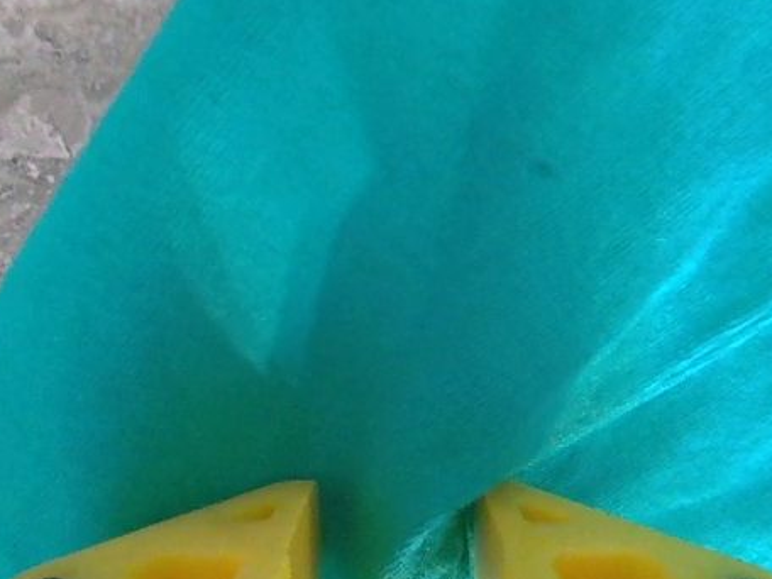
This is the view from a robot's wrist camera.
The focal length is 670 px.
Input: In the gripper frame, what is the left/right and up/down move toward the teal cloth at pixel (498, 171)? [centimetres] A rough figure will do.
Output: 1 cm to the right, then 5 cm up.
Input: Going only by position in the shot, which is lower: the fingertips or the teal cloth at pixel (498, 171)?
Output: The fingertips.
